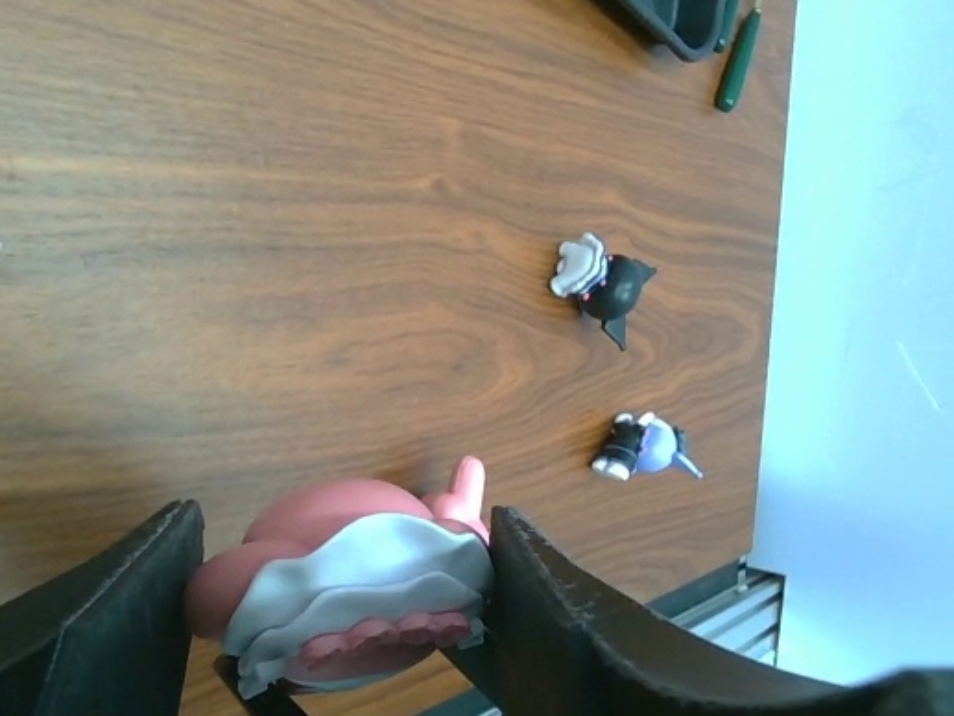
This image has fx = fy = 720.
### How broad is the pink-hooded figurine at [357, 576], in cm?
3.8 cm.

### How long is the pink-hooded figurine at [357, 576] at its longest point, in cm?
5.4 cm.

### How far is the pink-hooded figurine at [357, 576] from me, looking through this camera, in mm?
119 mm.

